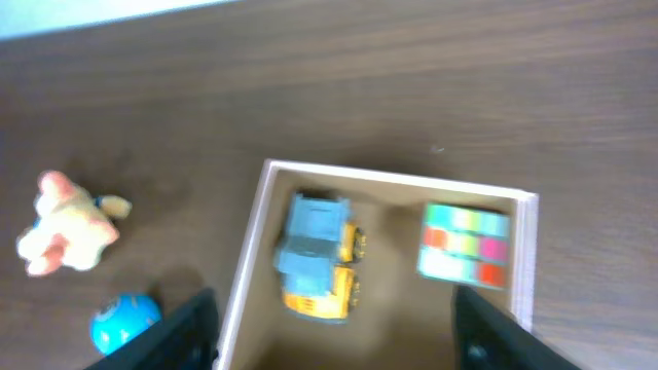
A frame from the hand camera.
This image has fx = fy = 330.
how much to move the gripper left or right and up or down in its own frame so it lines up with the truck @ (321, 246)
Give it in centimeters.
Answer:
The in-plane displacement from the gripper axis to the truck @ (321, 246) amounts to 0.5 cm to the left and 8.5 cm down.
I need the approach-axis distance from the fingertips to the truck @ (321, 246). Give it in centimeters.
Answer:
I'd say 15.0 cm.
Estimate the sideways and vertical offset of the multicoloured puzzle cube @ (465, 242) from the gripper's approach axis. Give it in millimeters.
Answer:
The gripper should go 106 mm to the right and 76 mm down.
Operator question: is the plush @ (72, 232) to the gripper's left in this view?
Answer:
Yep.
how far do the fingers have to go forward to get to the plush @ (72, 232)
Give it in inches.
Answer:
About 8.5 in along the axis.
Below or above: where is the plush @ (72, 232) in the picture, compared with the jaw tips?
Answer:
In the picture, the plush @ (72, 232) is above the jaw tips.
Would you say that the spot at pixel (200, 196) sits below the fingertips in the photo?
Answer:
Nope.
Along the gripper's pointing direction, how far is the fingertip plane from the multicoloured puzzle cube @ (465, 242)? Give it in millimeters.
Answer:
That'd be 144 mm.
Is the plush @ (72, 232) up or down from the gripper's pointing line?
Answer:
In the tool frame, the vertical direction toward the plush @ (72, 232) is down.
